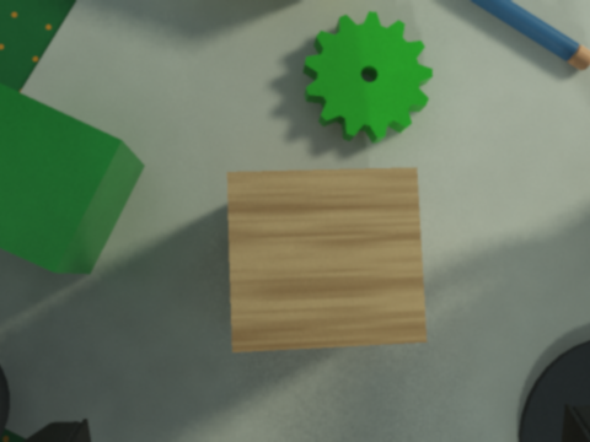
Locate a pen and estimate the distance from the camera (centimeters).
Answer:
(538,32), 27.5 centimeters

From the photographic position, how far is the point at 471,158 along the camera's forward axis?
0.907 ft

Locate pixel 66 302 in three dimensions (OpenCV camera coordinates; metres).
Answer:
(-0.090, 0.032, 0.259)

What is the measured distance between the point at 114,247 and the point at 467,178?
5.86 inches

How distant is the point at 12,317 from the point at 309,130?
13.9 centimetres

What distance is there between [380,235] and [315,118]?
91mm

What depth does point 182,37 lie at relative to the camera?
27.2cm

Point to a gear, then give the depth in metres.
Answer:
(374, 60), 0.266 metres

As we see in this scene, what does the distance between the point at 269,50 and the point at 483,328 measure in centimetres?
14.7

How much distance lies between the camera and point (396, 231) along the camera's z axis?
19.8 cm

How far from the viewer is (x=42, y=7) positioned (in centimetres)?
27.1

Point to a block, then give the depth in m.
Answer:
(325, 258), 0.195 m

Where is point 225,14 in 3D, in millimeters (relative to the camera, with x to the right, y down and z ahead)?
(-29, -87, 274)

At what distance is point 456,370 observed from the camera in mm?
268

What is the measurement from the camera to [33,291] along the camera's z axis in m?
0.259

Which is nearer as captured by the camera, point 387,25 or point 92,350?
point 92,350

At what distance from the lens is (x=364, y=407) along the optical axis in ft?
0.865

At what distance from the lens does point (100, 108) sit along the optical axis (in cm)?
26.7

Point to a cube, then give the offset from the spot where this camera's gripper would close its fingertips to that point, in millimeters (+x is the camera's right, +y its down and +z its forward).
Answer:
(32, 181), offset (-91, -48, 107)
